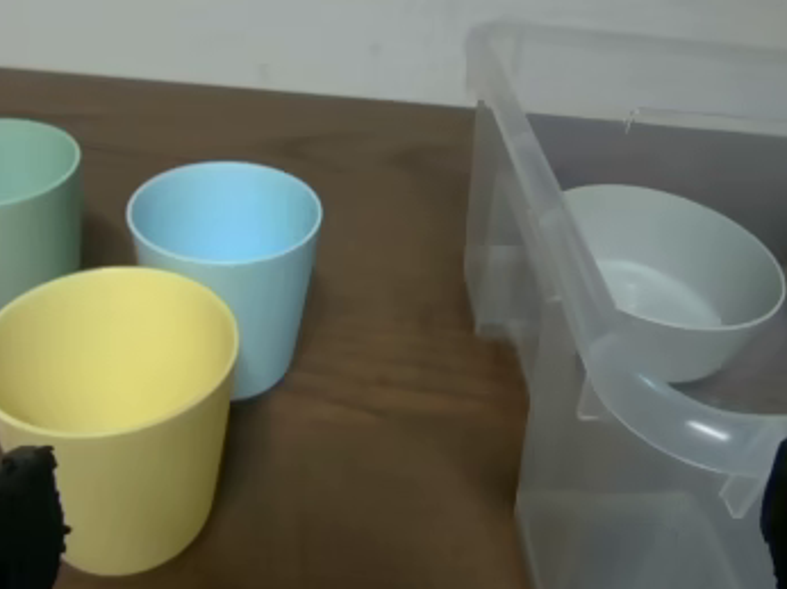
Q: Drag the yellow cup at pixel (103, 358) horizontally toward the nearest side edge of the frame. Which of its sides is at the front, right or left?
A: Left
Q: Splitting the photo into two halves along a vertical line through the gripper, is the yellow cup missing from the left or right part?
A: Right
